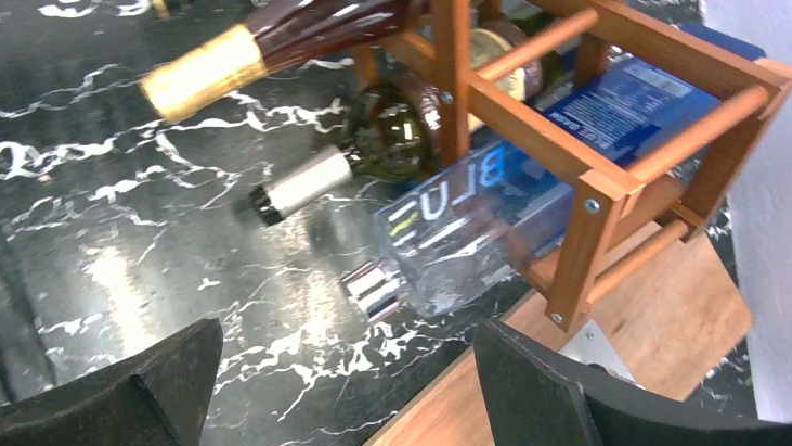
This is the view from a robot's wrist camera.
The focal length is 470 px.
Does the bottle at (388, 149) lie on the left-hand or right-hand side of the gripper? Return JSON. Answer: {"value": "right"}
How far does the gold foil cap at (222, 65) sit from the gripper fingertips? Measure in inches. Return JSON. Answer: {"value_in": 6.9}
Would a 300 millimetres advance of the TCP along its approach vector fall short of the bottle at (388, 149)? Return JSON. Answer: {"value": false}
